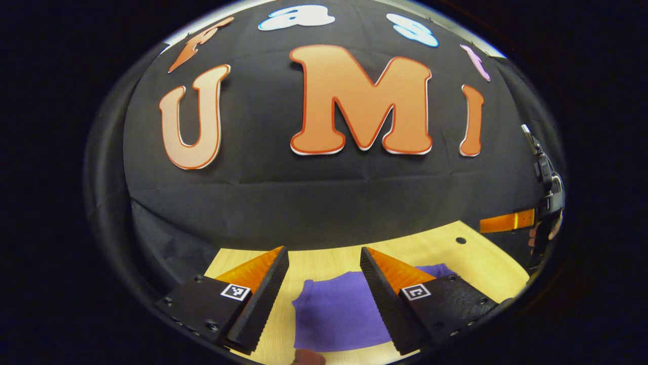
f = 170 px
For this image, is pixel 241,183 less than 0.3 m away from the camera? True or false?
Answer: false
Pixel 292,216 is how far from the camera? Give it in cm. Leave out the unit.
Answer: 43.7
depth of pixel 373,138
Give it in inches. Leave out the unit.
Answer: 13.0
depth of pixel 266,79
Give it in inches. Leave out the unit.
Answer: 10.7
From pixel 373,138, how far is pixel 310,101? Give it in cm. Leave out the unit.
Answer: 16.2
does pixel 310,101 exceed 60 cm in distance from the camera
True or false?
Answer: false
